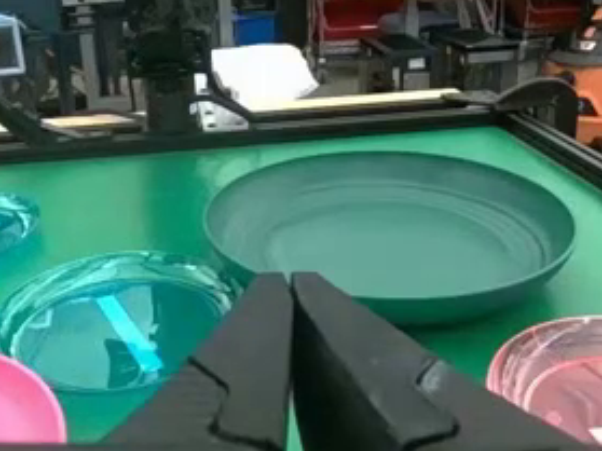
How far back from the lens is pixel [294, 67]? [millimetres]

2490

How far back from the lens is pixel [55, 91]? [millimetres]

2941

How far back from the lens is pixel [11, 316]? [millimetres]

418

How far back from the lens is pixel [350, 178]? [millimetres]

596

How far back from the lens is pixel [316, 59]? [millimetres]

4382

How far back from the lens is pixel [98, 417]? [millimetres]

354

